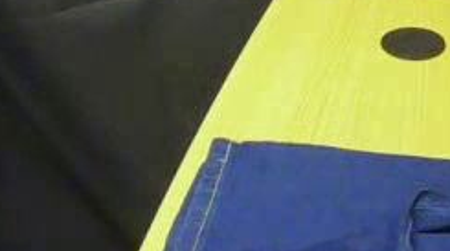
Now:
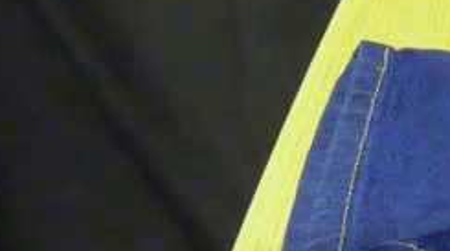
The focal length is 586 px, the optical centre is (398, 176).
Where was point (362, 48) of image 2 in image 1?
[215, 144]
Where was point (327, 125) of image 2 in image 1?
[188, 201]
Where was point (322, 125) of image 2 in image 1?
[185, 201]
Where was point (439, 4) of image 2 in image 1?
[289, 95]
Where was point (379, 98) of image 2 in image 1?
[221, 180]
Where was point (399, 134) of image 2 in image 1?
[232, 205]
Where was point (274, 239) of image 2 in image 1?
out of view
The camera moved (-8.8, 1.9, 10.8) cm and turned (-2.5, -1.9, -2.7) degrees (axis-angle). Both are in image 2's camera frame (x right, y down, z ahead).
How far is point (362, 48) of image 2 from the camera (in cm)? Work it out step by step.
In image 1: (215, 144)
Lens distortion: too large to triangulate
Depth: about 26.7 cm
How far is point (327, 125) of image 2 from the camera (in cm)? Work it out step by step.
In image 1: (188, 201)
Lens distortion: too large to triangulate
Depth: about 23.6 cm
